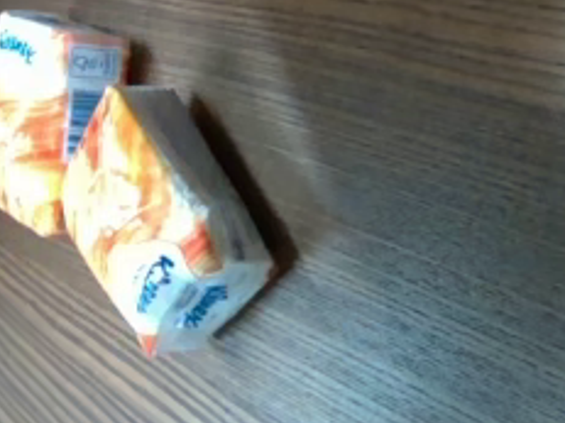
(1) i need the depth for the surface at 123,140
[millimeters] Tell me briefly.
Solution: In camera coordinates, the surface at 123,140 has a depth of 246 mm.
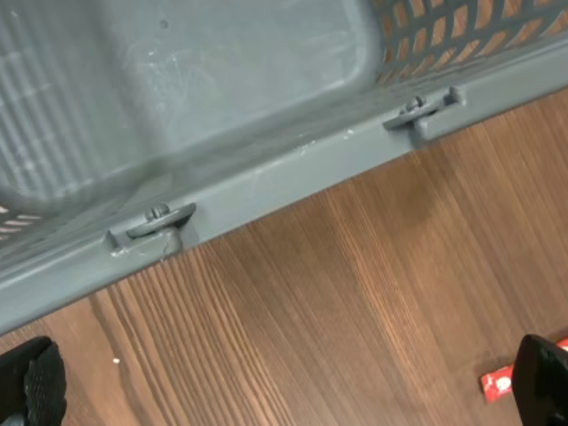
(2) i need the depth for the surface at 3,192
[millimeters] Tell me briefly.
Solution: In camera coordinates, the surface at 3,192 has a depth of 369 mm.
